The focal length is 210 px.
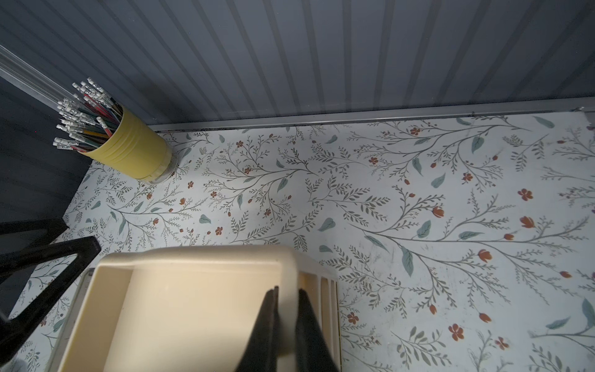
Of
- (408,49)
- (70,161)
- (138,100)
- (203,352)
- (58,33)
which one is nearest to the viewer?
(203,352)

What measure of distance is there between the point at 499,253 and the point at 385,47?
32.5 cm

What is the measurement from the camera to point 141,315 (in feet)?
0.46

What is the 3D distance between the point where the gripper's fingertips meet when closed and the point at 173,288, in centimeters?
9.1

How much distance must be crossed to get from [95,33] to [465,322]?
0.75 metres

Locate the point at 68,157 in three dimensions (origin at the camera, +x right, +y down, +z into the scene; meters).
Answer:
(-0.640, -0.067, 0.605)

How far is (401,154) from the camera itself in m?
0.38

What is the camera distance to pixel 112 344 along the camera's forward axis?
0.448ft

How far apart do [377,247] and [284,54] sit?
34.5 centimetres

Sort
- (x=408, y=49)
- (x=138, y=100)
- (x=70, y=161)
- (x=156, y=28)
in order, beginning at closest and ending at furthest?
(x=408, y=49)
(x=156, y=28)
(x=138, y=100)
(x=70, y=161)

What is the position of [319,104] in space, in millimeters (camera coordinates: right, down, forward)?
(68, -162, 459)

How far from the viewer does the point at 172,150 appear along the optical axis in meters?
0.52

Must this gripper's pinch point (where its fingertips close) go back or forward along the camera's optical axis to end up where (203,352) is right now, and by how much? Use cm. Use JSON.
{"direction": "forward", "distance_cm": 2.5}

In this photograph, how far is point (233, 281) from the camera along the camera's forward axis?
0.432ft

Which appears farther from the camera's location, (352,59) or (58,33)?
(58,33)

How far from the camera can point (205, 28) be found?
1.166ft

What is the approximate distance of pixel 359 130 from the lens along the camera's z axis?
1.379 feet

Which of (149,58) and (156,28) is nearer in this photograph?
(156,28)

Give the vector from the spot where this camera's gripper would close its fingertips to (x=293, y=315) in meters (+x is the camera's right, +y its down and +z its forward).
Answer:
(0.001, -0.004, -0.017)

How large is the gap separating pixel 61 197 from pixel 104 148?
381 millimetres

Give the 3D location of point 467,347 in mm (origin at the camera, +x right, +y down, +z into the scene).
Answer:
(224, 192, 260)

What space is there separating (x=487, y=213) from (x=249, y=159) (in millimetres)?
426

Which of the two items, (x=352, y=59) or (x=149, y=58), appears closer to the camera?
(x=352, y=59)

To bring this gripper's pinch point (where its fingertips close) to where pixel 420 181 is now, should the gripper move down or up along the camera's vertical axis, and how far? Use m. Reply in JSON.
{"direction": "up", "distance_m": 0.053}

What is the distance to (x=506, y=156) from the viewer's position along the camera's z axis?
0.33 metres

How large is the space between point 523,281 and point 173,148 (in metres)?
0.69

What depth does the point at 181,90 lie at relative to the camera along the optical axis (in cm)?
49.6
